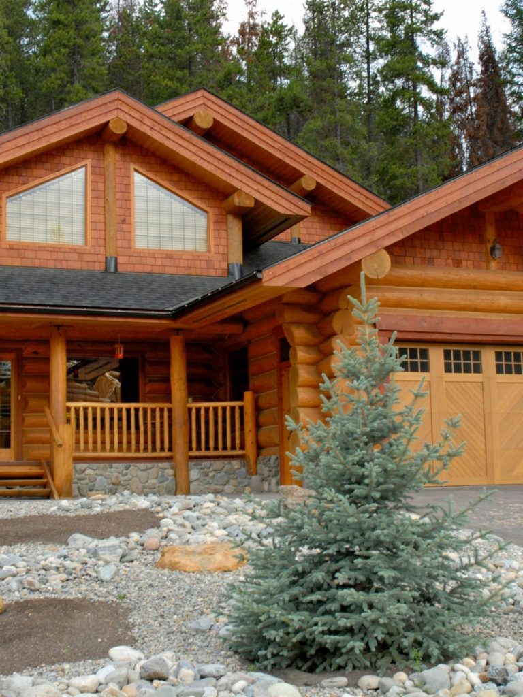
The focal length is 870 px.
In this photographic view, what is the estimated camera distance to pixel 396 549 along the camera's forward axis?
5.18 meters

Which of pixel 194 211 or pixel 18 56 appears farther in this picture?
pixel 18 56

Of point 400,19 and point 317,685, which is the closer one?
point 317,685

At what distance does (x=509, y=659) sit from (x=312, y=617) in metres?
1.24

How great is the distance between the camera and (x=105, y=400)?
74.8 ft

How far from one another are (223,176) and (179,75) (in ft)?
68.7

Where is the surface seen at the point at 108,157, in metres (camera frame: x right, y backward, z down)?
(-2.67, -15.22, -3.33)

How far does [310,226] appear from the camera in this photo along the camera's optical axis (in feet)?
59.6

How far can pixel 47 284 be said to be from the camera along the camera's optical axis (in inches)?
538

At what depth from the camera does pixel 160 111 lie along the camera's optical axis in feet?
54.4

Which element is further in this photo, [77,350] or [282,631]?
[77,350]

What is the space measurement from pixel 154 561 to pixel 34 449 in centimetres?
716

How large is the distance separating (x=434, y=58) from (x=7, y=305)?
28.3m

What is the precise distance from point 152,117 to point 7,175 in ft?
8.67

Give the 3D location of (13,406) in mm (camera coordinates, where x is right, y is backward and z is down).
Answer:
(-4197, -14797, 976)

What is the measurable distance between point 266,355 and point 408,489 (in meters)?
8.52

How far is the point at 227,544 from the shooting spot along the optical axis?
805cm

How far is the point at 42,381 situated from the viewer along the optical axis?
15.0 meters

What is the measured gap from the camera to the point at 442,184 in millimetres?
11859

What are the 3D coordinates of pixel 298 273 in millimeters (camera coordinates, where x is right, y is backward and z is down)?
(470, -11047, -944)

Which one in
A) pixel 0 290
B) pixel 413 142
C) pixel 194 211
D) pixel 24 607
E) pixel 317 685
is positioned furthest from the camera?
pixel 413 142

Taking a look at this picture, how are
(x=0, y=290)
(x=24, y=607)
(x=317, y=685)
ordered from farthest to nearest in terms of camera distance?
(x=0, y=290) → (x=24, y=607) → (x=317, y=685)

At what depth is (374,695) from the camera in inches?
189
